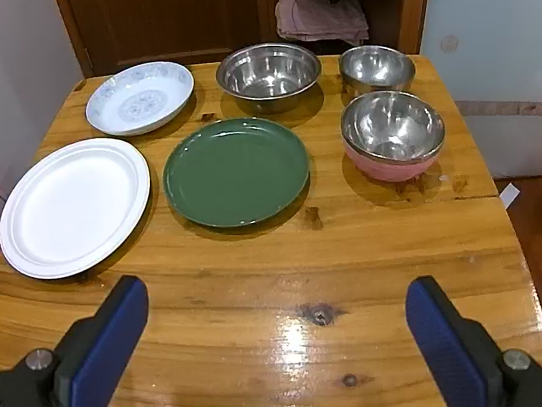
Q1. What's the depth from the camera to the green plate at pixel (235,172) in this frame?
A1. 0.471 metres

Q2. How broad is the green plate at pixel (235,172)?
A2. 0.177 metres

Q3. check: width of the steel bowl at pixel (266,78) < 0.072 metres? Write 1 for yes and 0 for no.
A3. 0

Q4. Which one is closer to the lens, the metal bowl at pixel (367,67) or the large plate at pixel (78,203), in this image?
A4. the large plate

